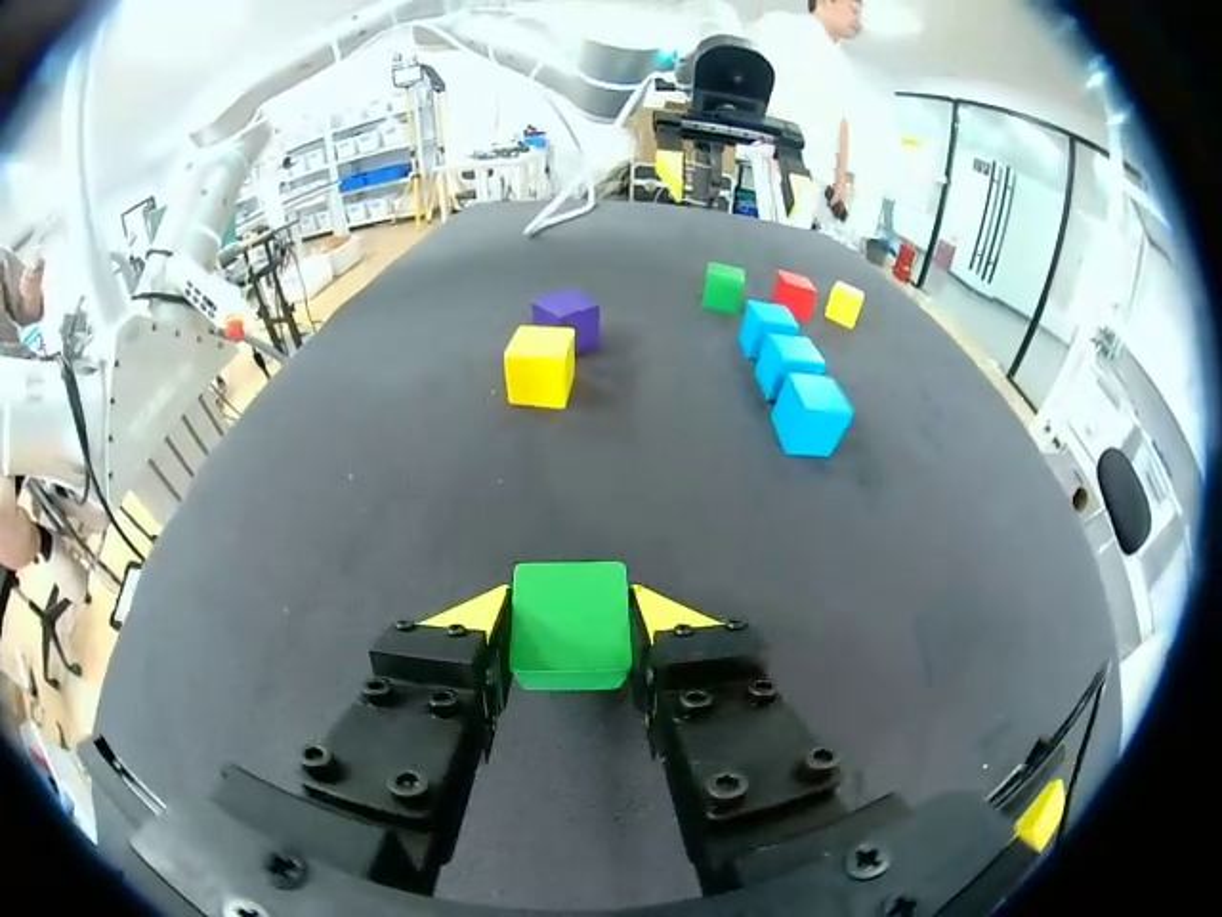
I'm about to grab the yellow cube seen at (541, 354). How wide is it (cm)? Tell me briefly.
3.3 cm

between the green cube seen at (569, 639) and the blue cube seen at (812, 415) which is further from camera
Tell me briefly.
The blue cube sits farther back.

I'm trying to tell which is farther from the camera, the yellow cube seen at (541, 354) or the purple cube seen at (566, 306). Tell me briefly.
The purple cube is the farther one.

